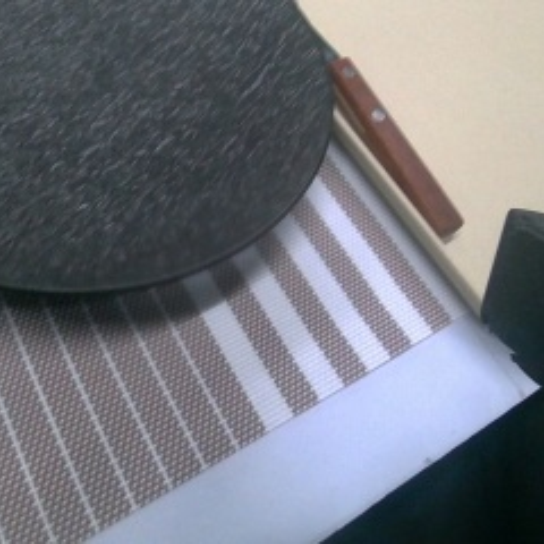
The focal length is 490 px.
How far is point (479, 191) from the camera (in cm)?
22.3
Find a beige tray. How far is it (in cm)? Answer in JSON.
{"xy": [533, 89], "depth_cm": 25.9}
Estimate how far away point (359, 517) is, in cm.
16.1
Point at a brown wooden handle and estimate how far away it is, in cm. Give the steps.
Position in the image: (372, 123)
Endpoints: (330, 63), (451, 233)
Size in pixels = √((451 − 330)² + (233 − 63)²) = 209 px
Real size ≈ 9.7 cm
Depth = focal length × real size / size in pixels = 490 × 9.7 / 209 = 22.7 cm
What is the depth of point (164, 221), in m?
0.180
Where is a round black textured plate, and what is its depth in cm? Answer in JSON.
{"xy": [116, 121], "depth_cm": 20.5}
